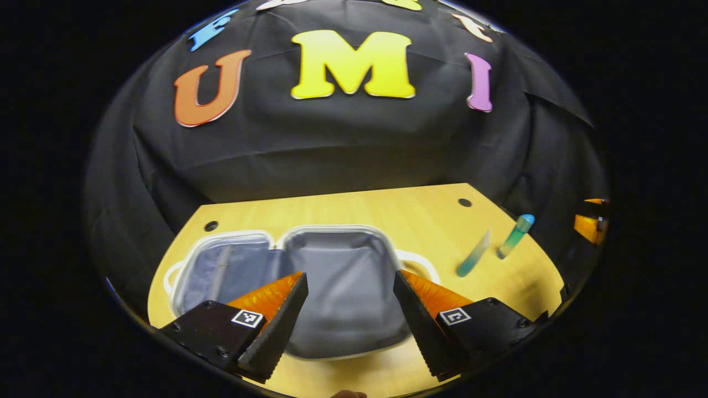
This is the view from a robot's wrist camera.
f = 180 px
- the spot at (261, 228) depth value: 0.409 m
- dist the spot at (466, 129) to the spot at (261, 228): 0.742 m
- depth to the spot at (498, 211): 0.462 m
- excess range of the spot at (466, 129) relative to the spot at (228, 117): 0.122 m
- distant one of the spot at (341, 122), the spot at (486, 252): the spot at (341, 122)
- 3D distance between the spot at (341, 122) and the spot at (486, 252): 0.536 m
